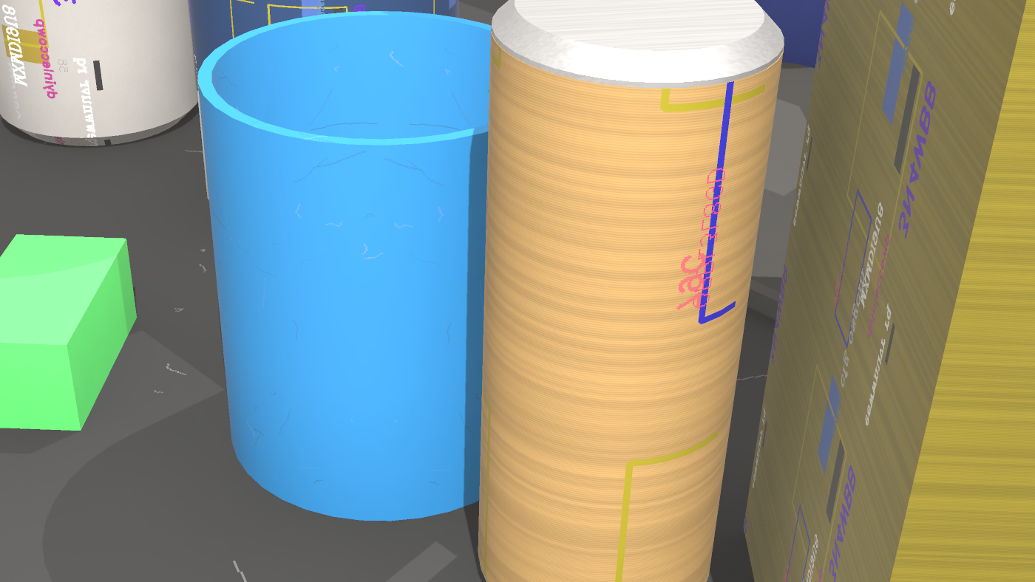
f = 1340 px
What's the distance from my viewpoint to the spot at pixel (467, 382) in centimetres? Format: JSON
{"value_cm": 30.8}

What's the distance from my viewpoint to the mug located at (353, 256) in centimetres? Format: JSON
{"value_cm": 28.4}

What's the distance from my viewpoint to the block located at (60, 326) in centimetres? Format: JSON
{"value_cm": 34.1}

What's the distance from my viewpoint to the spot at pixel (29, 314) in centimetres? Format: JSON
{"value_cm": 34.5}

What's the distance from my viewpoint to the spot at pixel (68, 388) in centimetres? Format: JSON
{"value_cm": 34.0}

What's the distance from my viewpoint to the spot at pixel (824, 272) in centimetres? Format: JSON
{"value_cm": 24.9}

